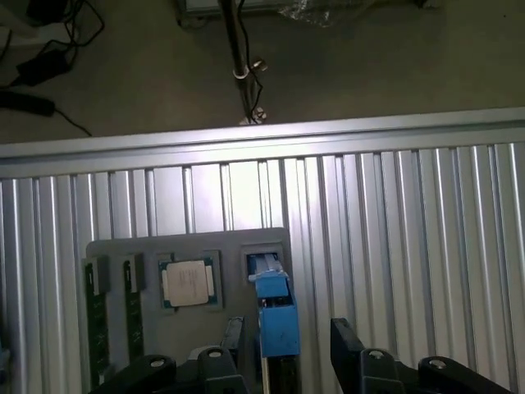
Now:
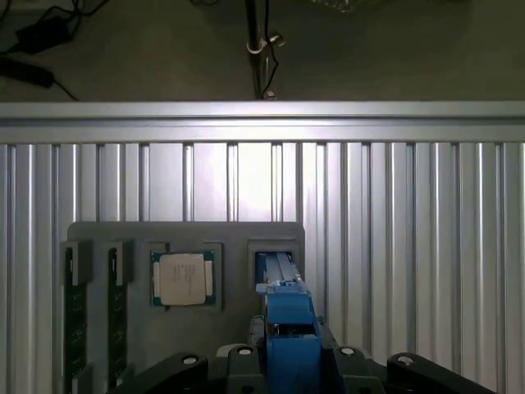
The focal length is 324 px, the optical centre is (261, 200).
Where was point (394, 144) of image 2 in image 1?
[362, 155]
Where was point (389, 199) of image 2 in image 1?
[362, 202]
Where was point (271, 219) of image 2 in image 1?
[262, 226]
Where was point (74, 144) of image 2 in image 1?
[88, 174]
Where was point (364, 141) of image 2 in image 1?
[337, 154]
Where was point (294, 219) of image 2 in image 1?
[281, 225]
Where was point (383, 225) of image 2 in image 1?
[358, 225]
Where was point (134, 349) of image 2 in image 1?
[150, 347]
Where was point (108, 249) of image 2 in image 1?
[122, 262]
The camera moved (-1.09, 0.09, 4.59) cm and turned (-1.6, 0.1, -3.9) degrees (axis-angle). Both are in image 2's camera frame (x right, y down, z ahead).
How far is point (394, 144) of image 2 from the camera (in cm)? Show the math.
Same point in image 1: (362, 155)
Lens distortion: small
With the camera's turn undone = (362, 155) rotated by (1.6, -0.1, 3.9) degrees = (365, 153)
Disparity in x = 365 - 394 = -29 px
Pixels from centre = 365 - 261 = 104 px
Depth = (focal length · move right - pixels from centre · move ahead) / disparity = (324 · (-1.09) - 104 · 4.59) / (-29) = (-353.16 - 477.36) / (-29) = -830.52 / (-29) = 28.6 cm
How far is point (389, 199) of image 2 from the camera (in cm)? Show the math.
Same point in image 1: (362, 202)
Lens distortion: small
With the camera's turn undone = (362, 202) rotated by (1.6, -0.1, 3.9) degrees = (361, 200)
Disparity in x = 361 - 389 = -28 px
Pixels from centre = 361 - 261 = 100 px
Depth = (focal length · move right - pixels from centre · move ahead) / disparity = (324 · (-1.09) - 100 · 4.59) / (-28) = (-353.16 - 459) / (-28) = -812.16 / (-28) = 29.0 cm
